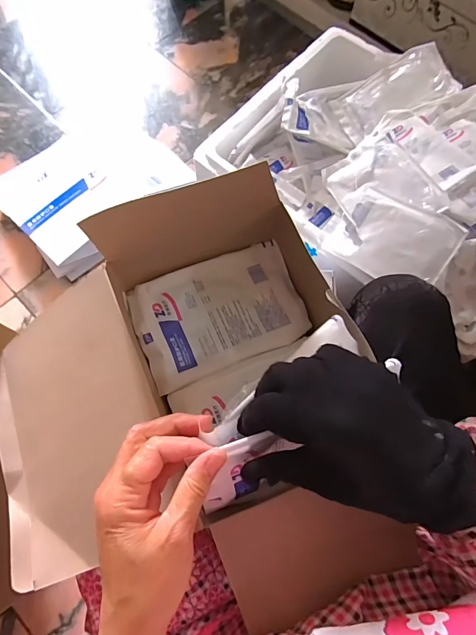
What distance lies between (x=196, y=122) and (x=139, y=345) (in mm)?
883

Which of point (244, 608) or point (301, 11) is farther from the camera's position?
point (301, 11)

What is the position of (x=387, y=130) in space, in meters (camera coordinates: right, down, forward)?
(0.254, -0.317, 0.662)

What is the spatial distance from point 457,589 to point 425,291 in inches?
11.42

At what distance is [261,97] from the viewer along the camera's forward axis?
0.73 m

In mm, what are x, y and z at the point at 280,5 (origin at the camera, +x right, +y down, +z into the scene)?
(124, -928, 1165)

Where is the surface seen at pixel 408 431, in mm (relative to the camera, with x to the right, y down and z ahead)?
(102, 69, 222)

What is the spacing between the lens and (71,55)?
115.7cm

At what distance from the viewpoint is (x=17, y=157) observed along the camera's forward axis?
3.338ft

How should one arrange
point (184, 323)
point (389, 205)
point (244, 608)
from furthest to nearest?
point (389, 205) → point (184, 323) → point (244, 608)

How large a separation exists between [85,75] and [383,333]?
3.918 ft

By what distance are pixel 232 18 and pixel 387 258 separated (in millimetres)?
1121

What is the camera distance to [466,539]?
9.11 inches

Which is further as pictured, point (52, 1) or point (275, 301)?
point (52, 1)

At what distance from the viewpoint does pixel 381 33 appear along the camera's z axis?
1.01 metres

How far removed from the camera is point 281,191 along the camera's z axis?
0.67m

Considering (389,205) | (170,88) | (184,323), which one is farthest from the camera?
(170,88)

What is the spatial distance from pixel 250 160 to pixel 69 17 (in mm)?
1035

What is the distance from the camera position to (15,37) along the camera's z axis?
1.17 metres

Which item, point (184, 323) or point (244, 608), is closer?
point (244, 608)

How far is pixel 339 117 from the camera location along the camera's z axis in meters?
0.72

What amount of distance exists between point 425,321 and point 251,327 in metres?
0.20

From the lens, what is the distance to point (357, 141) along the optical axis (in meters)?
0.70
